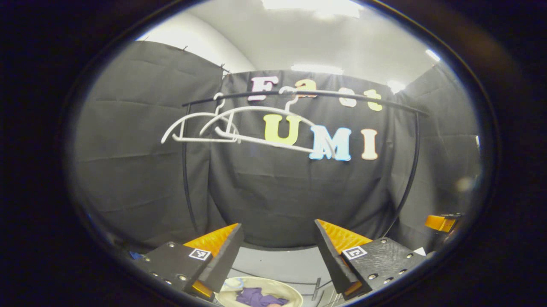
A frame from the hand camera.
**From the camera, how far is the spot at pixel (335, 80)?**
approximately 40.0 inches

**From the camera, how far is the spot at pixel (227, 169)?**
approximately 45.1 inches

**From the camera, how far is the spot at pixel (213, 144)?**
approximately 44.4 inches

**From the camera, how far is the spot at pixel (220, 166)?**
approximately 44.5 inches

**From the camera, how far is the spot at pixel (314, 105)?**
approximately 42.5 inches

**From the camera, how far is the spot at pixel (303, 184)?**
approximately 41.2 inches

